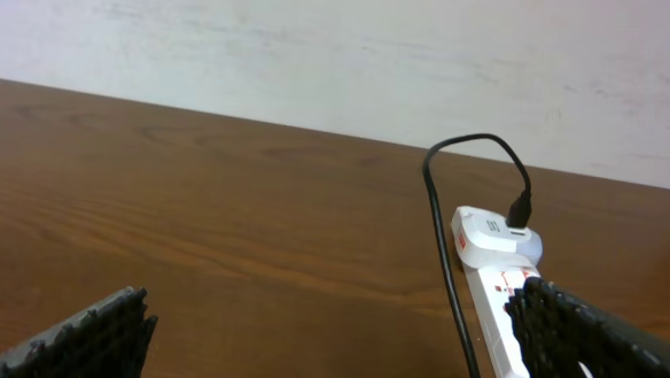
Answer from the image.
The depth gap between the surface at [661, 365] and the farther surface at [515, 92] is 20.2 in.
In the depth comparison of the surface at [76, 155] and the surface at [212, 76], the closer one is the surface at [76, 155].
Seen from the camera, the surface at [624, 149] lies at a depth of 23.7 in.
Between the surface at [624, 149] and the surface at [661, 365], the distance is 26.9 in.
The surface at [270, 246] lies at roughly 14.3 in from the camera.
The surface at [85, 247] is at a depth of 12.9 in.
